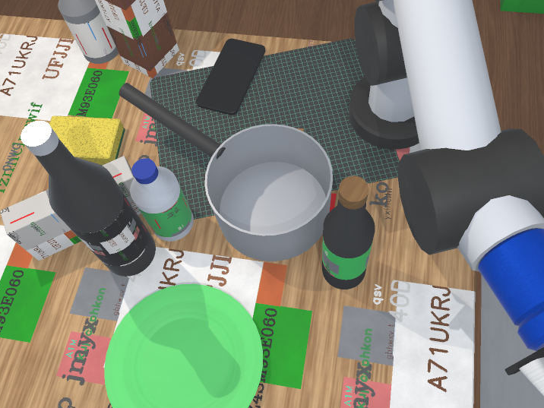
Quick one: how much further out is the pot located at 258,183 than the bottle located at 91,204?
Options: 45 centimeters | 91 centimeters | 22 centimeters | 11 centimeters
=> 22 centimeters
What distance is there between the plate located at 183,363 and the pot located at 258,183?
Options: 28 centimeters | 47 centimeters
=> 28 centimeters
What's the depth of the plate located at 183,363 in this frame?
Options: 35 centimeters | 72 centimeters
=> 72 centimeters
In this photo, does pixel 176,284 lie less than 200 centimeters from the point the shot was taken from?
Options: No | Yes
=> Yes
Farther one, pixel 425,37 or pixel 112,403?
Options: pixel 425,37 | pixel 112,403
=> pixel 112,403
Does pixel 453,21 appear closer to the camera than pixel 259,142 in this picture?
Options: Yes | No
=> Yes
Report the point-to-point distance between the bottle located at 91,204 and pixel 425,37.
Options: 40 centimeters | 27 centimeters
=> 40 centimeters
